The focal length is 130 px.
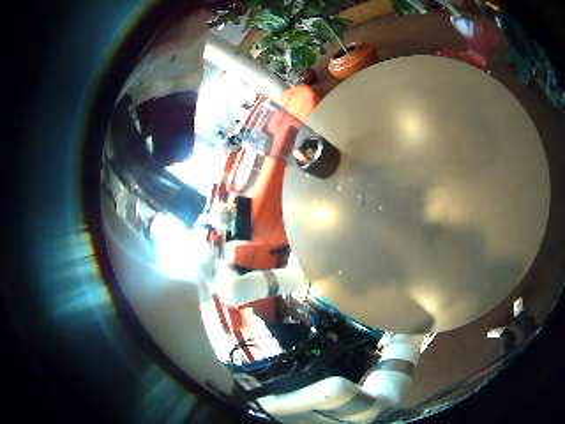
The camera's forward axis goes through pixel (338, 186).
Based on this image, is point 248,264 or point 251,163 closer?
point 248,264

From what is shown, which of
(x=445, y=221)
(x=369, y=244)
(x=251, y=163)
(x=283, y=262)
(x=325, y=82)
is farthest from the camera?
(x=325, y=82)

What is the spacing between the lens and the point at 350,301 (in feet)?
0.877

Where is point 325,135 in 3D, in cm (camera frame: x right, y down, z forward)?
(-5.1, -19.5, 48.0)

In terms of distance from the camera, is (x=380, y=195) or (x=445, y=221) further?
(x=380, y=195)

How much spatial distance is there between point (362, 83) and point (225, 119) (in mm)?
4939

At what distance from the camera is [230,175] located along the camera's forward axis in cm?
274.6

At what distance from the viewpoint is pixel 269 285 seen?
0.337m

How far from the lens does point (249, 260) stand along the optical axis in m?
1.173

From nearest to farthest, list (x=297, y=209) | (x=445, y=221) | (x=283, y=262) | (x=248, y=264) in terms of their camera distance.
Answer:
(x=445, y=221) < (x=297, y=209) < (x=248, y=264) < (x=283, y=262)

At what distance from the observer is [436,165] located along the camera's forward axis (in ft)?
0.820

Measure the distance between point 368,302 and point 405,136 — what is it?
1.380 feet

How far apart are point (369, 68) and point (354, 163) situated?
478mm

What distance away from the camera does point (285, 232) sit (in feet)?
3.855

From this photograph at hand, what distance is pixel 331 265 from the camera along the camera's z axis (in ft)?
1.074

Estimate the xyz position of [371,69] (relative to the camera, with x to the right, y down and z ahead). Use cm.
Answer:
(14.0, -50.5, 44.4)

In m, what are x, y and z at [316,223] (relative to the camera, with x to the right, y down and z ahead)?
(-0.068, 0.112, 0.392)

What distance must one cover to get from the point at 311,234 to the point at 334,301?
20.8 cm

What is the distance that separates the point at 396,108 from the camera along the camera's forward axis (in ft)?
1.113

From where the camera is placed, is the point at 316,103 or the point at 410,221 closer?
the point at 410,221

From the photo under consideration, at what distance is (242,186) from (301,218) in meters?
1.993

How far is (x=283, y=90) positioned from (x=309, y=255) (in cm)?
302.9

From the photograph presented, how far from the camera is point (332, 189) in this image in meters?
0.393
